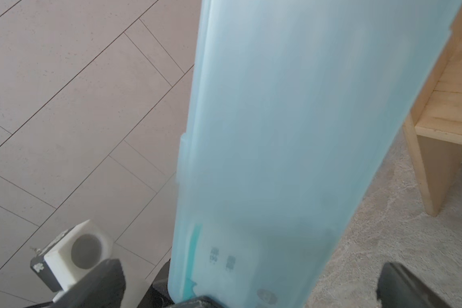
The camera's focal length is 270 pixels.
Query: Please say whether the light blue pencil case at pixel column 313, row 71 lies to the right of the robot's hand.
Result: yes
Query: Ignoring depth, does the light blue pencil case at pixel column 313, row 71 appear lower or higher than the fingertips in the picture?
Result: Higher.
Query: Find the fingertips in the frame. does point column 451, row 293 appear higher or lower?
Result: Lower.
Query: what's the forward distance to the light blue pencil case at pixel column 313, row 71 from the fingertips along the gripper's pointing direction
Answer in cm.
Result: Approximately 2.1 cm.
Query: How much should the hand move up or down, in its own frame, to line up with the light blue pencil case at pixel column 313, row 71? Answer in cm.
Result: Up: 6.2 cm.
